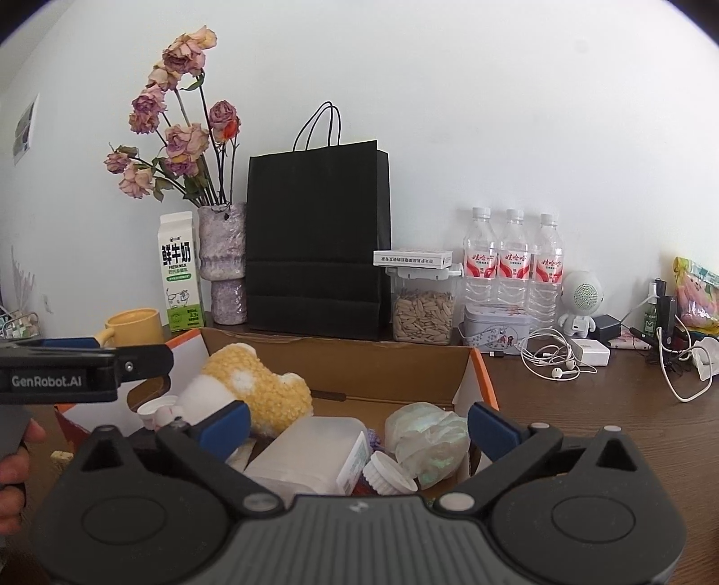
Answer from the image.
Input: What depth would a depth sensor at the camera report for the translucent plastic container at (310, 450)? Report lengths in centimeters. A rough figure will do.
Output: 21 cm.
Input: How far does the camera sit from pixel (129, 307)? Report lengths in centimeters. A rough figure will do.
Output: 87 cm.
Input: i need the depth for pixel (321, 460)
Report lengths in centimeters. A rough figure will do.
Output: 20 cm.
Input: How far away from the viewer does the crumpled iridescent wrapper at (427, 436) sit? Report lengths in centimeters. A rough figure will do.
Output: 21 cm.
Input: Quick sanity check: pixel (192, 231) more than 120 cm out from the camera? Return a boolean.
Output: False
